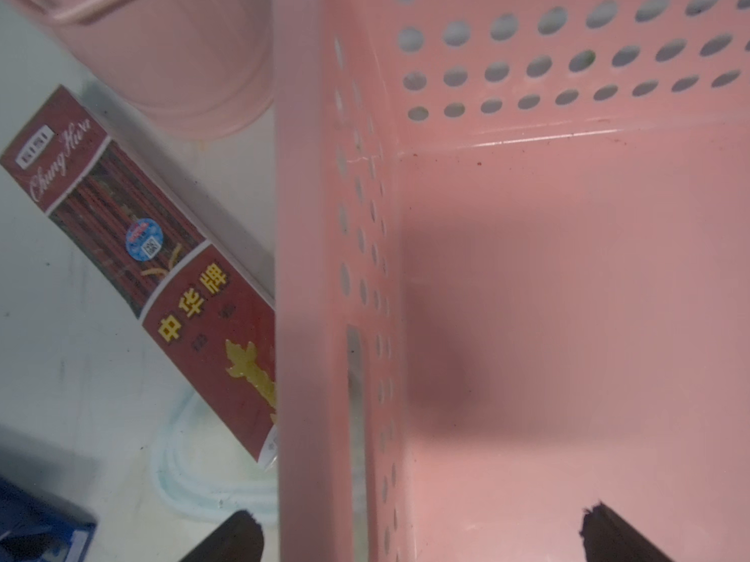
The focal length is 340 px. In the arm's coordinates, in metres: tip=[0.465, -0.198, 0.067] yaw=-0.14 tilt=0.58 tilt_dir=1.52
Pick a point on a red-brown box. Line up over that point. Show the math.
Red-brown box: at (158, 270)
Where the gripper would land: (427, 461)
Gap right in the image ≈ -0.120 m
Gap up in the image ≈ 0.078 m
Image right, in the arm's axes = (cos(yaw), sin(yaw)) = (cos(-0.14), sin(-0.14)) = (0.990, -0.140)
Image up, in the arm's axes = (-sin(yaw), cos(yaw)) = (0.140, 0.990)
Move = gap right · image right + gap up · image up = -0.120 · (0.990, -0.140) + 0.078 · (0.140, 0.990) = (-0.108, 0.094) m
Target = tip + move = (0.465, -0.198) + (-0.108, 0.094) = (0.357, -0.104) m
Distance to move = √((-0.108)² + 0.094²) = 0.143 m
Lined up already (within 0.02 m)? 0.143 ≥ 0.02, so no
